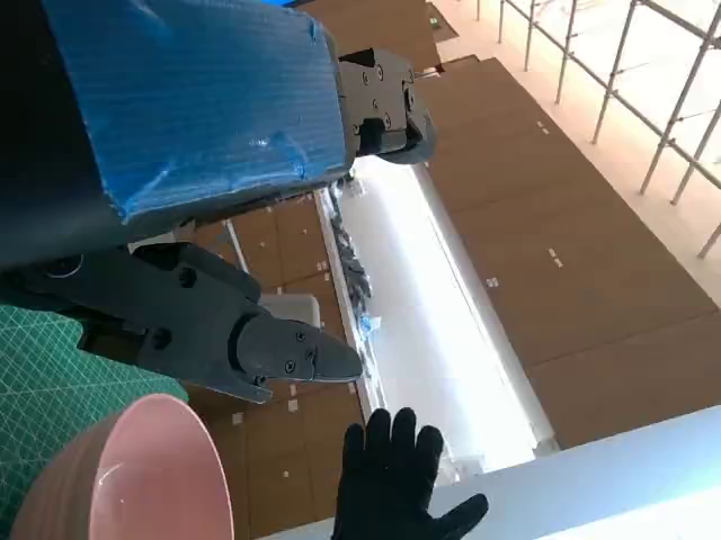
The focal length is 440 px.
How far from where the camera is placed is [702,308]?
1922 mm

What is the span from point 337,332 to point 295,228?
784 mm

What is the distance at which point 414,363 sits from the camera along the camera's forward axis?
7.614ft

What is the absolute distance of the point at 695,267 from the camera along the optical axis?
2403 millimetres

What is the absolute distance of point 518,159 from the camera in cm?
277.0

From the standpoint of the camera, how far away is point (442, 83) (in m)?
3.486

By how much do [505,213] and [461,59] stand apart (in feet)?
7.201

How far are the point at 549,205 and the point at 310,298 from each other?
1677 millimetres

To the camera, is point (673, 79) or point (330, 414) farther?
point (673, 79)

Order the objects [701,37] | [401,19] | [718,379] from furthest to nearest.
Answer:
[401,19] > [701,37] > [718,379]

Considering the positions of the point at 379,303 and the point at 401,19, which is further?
the point at 401,19

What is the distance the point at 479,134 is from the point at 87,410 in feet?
9.869

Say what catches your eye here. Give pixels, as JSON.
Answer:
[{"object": "glove", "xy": [397, 478]}]

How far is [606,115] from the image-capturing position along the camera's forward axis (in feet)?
10.610

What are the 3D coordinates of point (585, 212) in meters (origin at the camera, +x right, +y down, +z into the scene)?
(1.231, -0.330, 2.392)

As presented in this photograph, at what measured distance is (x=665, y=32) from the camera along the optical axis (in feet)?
8.956

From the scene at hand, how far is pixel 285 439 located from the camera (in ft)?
6.142

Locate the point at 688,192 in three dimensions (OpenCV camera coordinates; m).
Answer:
(2.021, -0.489, 2.679)
